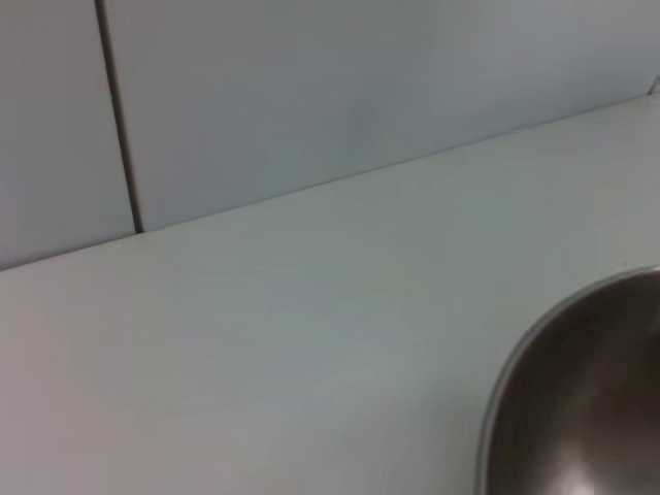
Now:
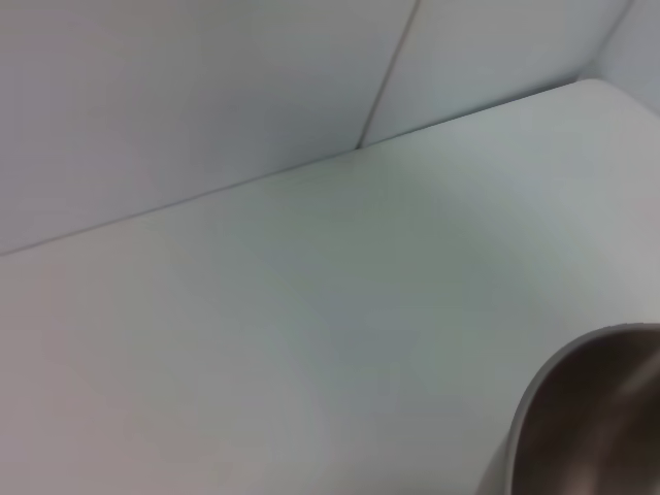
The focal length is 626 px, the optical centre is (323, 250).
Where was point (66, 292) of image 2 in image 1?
[417, 199]
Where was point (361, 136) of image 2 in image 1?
[653, 82]
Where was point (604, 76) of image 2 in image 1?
out of view
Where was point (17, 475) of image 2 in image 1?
[407, 316]
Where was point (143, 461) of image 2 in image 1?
[497, 319]
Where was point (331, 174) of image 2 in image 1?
[625, 116]
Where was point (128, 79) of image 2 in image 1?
[482, 22]
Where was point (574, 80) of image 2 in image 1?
out of view
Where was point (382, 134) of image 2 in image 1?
out of view
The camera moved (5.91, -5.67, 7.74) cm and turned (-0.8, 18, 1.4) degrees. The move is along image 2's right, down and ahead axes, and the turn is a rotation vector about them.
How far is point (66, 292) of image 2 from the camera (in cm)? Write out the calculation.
Match in image 1: (417, 199)
Lens distortion: small
With the camera's turn undone = (417, 199) rotated by (0.8, -18, -1.4) degrees = (217, 190)
Disparity in x = 217 - 66 = 151 px
Pixels from centre = 217 - 323 = -106 px
Depth = (focal length * move right - pixels from centre * move ahead) / disparity = (626 * 5.91 - (-106) * 7.74) / 151 = (3699.66 - (-820.44)) / 151 = 4520.1 / 151 = 29.9 cm
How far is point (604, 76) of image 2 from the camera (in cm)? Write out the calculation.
Match in image 1: out of view, so can't triangulate
Estimated depth ~ 70.3 cm
